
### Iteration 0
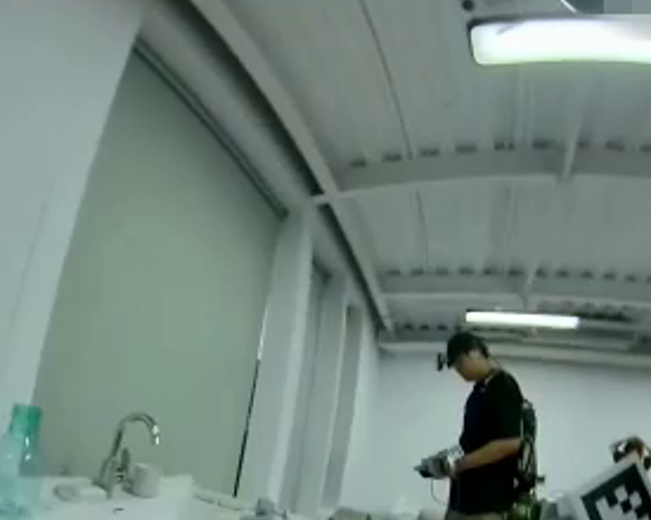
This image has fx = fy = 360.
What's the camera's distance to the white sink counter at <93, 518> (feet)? 1.8
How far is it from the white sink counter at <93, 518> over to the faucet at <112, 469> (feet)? 0.5
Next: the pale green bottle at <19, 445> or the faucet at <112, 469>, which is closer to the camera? pale green bottle
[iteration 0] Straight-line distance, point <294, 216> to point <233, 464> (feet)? 5.5
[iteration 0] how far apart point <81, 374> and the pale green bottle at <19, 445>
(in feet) 1.5

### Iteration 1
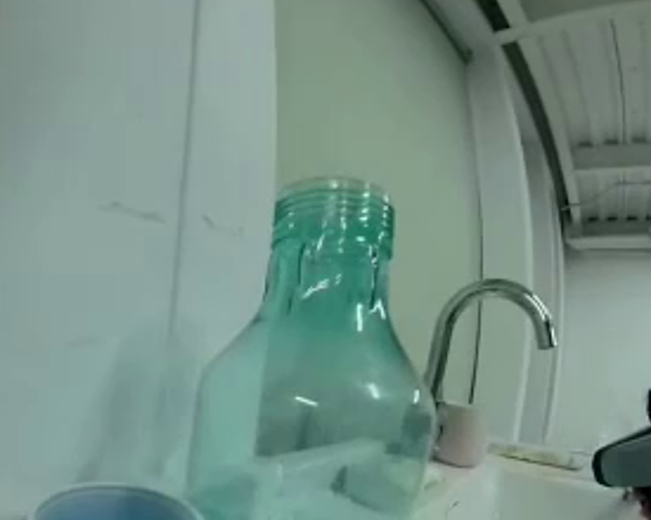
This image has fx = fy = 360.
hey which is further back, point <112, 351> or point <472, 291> point <472, 291>
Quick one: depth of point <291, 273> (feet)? 0.6
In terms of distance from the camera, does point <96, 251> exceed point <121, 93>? No.

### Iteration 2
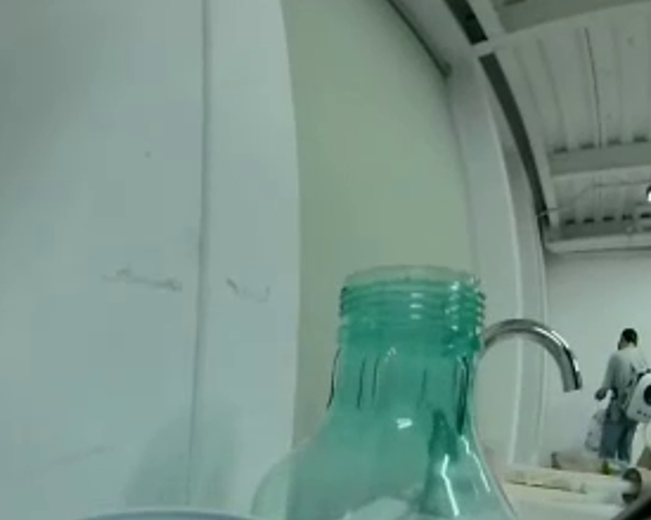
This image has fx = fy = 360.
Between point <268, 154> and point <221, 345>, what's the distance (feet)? 0.5
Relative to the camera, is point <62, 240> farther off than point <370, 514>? Yes.
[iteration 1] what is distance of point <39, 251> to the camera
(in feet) 0.6
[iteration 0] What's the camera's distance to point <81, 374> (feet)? 2.8
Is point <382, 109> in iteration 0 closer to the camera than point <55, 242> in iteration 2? No.
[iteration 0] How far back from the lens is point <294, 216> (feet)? 8.5
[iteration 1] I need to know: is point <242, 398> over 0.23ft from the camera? Yes.
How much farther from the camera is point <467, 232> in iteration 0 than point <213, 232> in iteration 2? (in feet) 10.0
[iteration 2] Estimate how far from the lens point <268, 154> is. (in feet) 1.0
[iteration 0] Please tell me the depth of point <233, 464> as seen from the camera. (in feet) 5.4
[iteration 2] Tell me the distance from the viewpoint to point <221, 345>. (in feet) 0.7
